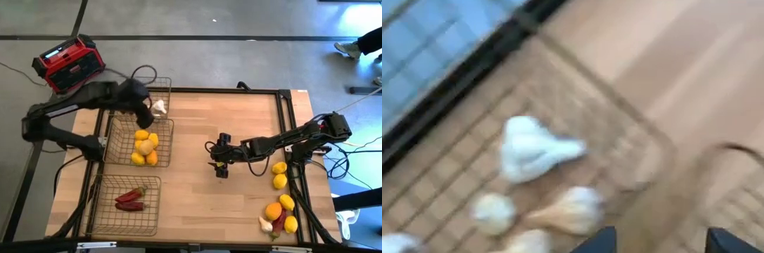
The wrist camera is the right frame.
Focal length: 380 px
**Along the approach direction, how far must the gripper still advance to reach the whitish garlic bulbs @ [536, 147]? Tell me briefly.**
Approx. 21 cm.

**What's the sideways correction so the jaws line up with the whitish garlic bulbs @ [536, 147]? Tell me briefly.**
Roughly 8 cm left.

